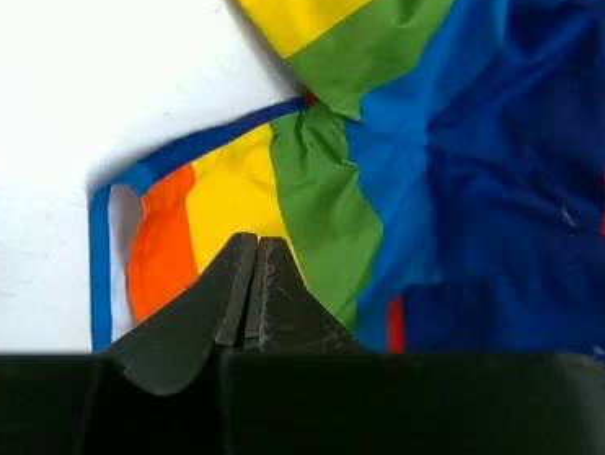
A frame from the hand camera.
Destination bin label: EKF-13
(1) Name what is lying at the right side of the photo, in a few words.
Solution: Crumpled multicoloured fabric
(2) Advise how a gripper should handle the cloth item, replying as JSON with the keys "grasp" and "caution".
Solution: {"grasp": "pinch a loose fold or edge gently", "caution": "lift slowly to avoid snagging or tearing it"}
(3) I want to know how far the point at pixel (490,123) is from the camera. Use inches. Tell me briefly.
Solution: Around 19.3 inches.
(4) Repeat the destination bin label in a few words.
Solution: EKF-13
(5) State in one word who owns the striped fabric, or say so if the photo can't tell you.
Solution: Unknown
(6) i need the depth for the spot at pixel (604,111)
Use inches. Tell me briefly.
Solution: It's 17.8 inches away.
